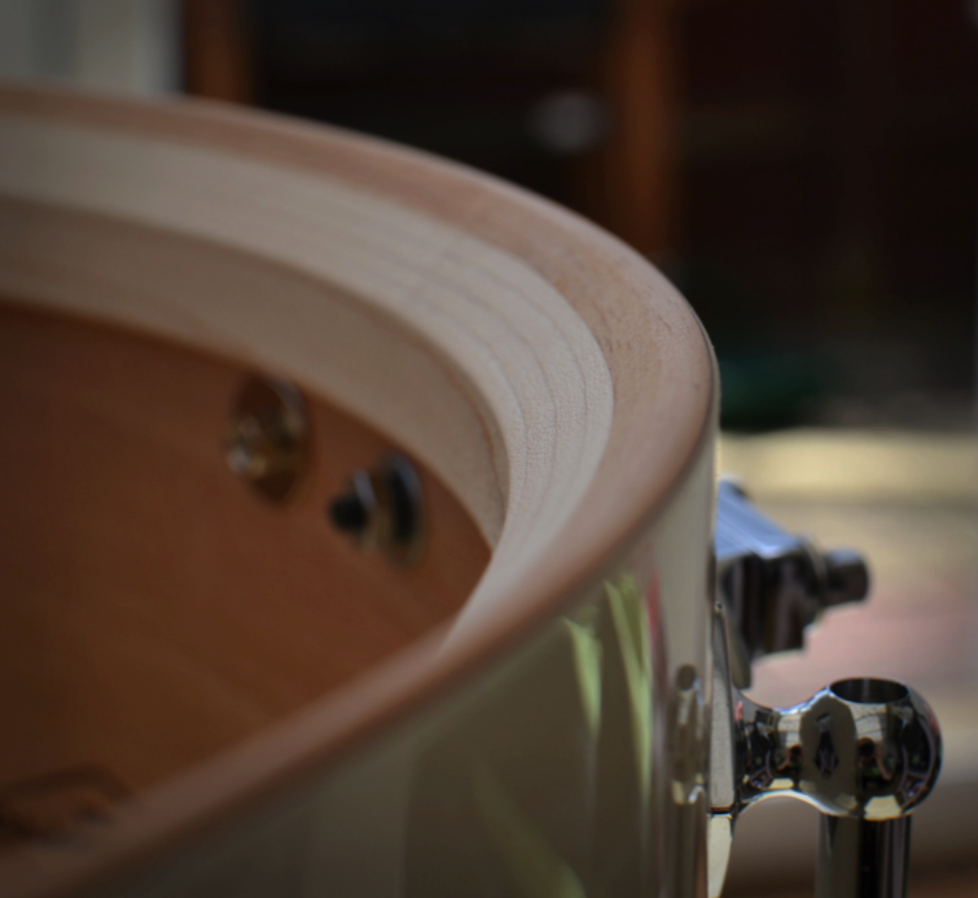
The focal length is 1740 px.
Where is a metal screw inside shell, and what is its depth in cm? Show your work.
Pixel: (269, 437)
Edges: (265, 378), (272, 501)
Span in the image = √((272 − 265)² + (501 − 378)²) = 123 px
Physical span ≈ 2.5 cm
Distance = focal length × physical span ÷ span in the image = 1740 × 2.5 ÷ 123 = 35.4 cm
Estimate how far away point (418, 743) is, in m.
0.198
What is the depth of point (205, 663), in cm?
36.9
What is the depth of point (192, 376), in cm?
37.1
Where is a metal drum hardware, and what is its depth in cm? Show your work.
Pixel: (775, 581)
Edges: (725, 479), (802, 644)
Span in the image = √((802 − 725)² + (644 − 479)²) = 182 px
Physical span ≈ 3.4 cm
Distance = focal length × physical span ÷ span in the image = 1740 × 3.4 ÷ 182 = 32.5 cm
